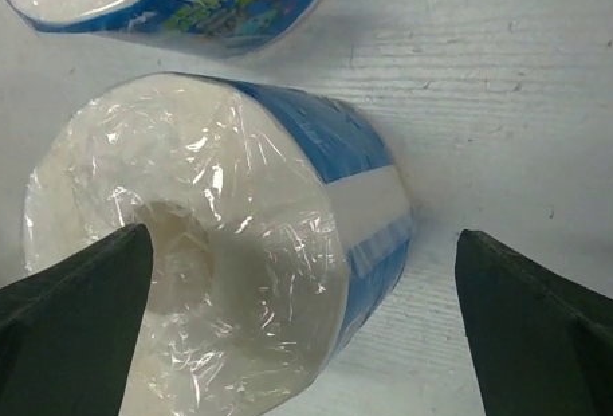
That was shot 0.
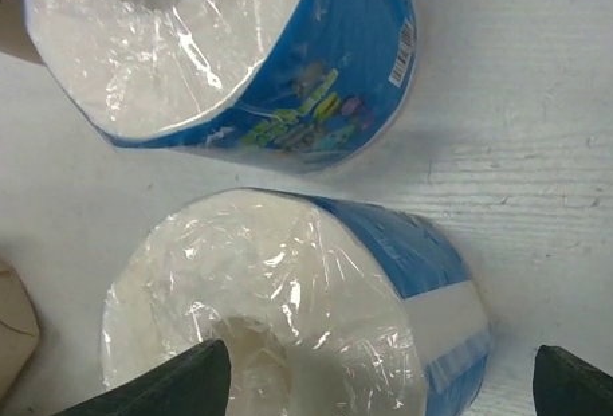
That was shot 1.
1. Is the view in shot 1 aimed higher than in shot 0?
yes
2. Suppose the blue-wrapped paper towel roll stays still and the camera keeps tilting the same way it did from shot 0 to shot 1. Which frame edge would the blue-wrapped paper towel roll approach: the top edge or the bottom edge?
the bottom edge
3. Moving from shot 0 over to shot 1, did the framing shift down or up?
up
